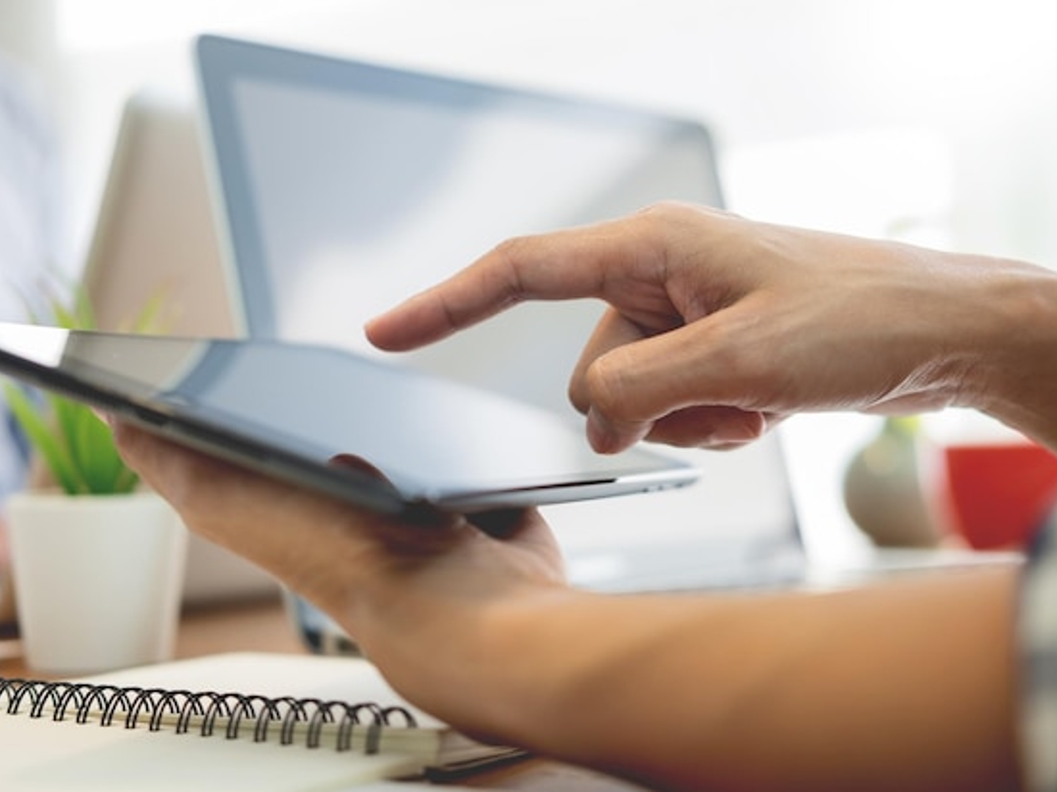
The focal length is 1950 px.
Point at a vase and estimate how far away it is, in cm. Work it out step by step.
Position in the image: (95, 579)
Edges: (77, 496), (116, 668)
Size in pixels = sqrt((116 - 77)^2 + (668 - 496)^2) = 176 px
Real size: about 6.6 cm
Distance from the camera = focal length * real size / size in pixels = 1950 * 6.6 / 176 = 73.1 cm
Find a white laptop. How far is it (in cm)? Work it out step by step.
Position in the image: (433, 210)
Edges: (202, 37), (854, 573)
Size in pixels = sqrt((854 - 202)^2 + (573 - 37)^2) = 844 px
Real size: about 37.6 cm
Distance from the camera = focal length * real size / size in pixels = 1950 * 37.6 / 844 = 86.9 cm
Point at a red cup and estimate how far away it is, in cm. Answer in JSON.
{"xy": [1002, 491], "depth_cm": 119.3}
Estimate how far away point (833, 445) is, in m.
1.481
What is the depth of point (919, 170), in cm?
137.5
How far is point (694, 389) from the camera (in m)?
0.632
